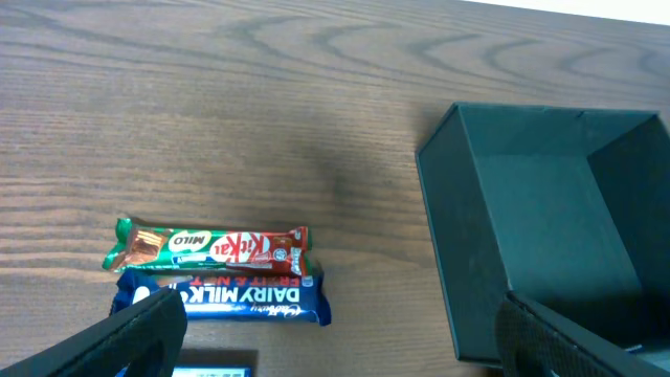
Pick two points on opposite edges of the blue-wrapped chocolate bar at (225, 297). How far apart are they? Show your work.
Real size ≈ 13.7 cm
Endpoints: (117, 295), (326, 300)
Apparent size = √((326 − 117)² + (300 − 295)²) = 209 px
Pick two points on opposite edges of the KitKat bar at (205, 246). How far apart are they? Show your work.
Real size ≈ 13.2 cm
Endpoints: (117, 244), (308, 249)
Apparent size = √((308 − 117)² + (249 − 244)²) = 191 px
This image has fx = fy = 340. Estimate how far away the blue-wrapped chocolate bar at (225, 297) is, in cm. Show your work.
Distance = focal length × real size / apparent size = 340 × 13.7 / 209 = 22.3 cm
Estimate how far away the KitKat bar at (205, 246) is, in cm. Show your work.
Distance = focal length × real size / apparent size = 340 × 13.2 / 191 = 23.5 cm
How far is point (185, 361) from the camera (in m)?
0.22
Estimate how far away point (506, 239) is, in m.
0.31
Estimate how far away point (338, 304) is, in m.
0.26
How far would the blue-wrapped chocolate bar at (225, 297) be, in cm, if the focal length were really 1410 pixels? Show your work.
Distance = focal length × real size / apparent size = 1410 × 13.7 / 209 = 92.4 cm
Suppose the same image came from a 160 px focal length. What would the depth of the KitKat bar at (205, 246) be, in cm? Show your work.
Distance = focal length × real size / apparent size = 160 × 13.2 / 191 = 11.1 cm
